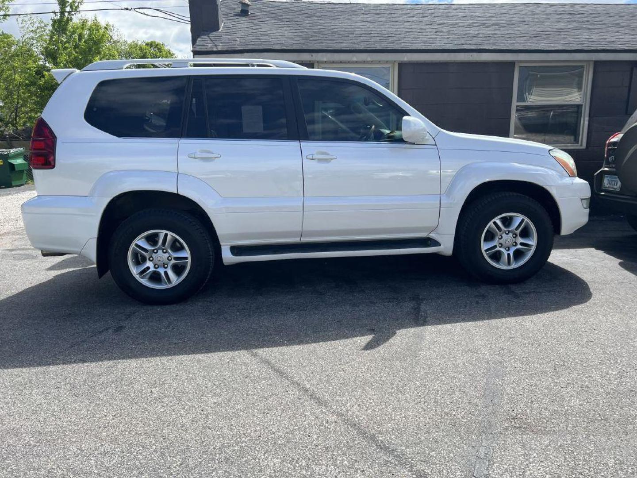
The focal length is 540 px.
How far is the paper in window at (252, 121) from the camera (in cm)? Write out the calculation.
Opposite edges: (252, 105), (252, 133)
Physical span ≈ 24.4 cm
Apparent span = 133 − 105 = 28 px
Distance = focal length × physical span / apparent span = 540 × 24.4 / 28 = 470.6 cm
